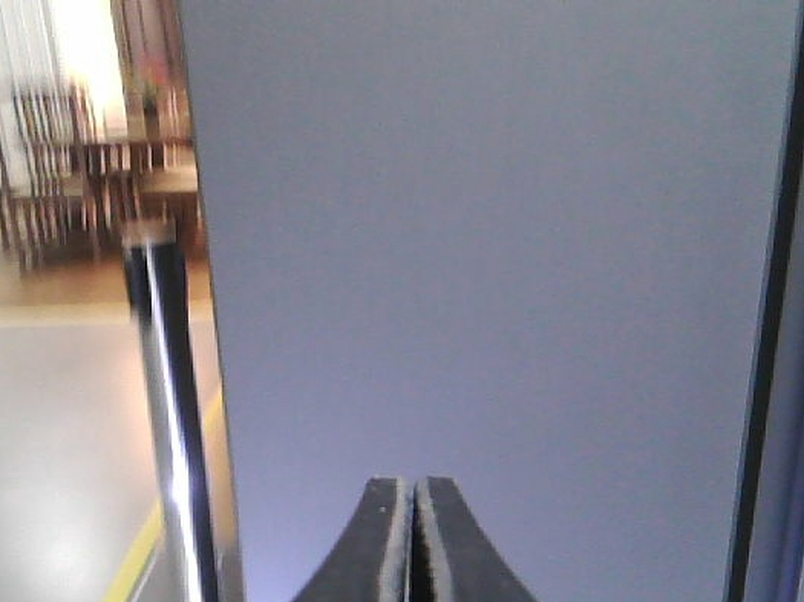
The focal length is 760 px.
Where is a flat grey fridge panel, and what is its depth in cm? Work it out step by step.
Pixel: (506, 261)
Opposite edges: (222, 360), (751, 360)
Apparent size = 751 - 222 = 529 px
Physical size: about 37.4 cm
Distance = focal length * physical size / apparent size = 760 * 37.4 / 529 = 53.7 cm
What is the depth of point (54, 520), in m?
1.978
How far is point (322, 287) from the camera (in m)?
0.518
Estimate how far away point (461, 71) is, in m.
0.476
